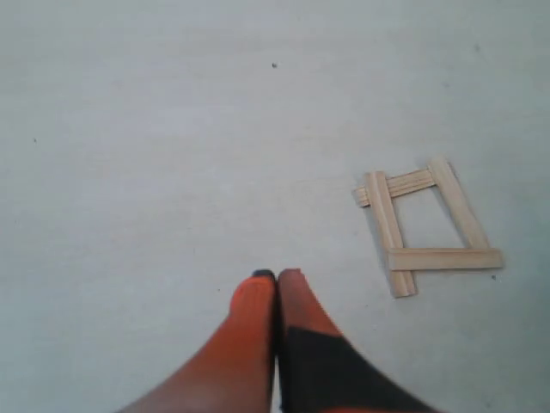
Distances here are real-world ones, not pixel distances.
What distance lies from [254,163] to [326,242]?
0.090m

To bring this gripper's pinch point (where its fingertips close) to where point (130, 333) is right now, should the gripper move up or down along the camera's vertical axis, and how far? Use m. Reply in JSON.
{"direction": "down", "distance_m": 0.067}

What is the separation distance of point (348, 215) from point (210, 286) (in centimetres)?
13.4

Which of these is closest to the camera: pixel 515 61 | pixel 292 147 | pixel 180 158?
pixel 180 158

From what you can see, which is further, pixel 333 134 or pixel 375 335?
pixel 333 134

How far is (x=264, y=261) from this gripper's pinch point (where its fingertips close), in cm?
21.6

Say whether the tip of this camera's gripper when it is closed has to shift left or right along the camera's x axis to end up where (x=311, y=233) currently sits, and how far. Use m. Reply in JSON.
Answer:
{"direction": "right", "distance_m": 0.030}

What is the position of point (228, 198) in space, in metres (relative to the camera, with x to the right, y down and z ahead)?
(-0.037, 0.009, 0.347)

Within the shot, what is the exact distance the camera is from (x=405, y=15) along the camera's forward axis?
0.494 m

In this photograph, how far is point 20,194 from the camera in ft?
1.004

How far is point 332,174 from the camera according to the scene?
38.2cm

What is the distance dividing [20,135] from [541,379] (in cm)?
45.9

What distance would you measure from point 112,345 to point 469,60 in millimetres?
466

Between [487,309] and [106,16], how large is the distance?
0.421 m

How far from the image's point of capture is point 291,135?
0.387m

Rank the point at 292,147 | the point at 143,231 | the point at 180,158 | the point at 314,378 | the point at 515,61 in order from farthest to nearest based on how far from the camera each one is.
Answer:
the point at 515,61 > the point at 292,147 > the point at 180,158 > the point at 143,231 > the point at 314,378

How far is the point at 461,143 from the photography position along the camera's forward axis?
43.7 centimetres

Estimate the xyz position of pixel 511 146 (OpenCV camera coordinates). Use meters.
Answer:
(0.252, -0.043, 0.453)

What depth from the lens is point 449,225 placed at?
0.391 metres

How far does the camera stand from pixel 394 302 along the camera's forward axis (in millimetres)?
347

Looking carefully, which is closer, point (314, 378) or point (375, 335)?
point (314, 378)

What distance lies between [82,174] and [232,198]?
0.377 ft

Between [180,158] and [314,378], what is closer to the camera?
[314,378]

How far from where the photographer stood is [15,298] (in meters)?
0.280

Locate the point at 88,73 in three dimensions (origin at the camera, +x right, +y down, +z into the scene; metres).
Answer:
(-0.155, -0.095, 0.357)

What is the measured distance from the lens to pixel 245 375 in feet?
0.224

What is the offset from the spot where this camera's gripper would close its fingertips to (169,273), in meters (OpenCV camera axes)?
(-0.078, 0.031, 0.192)
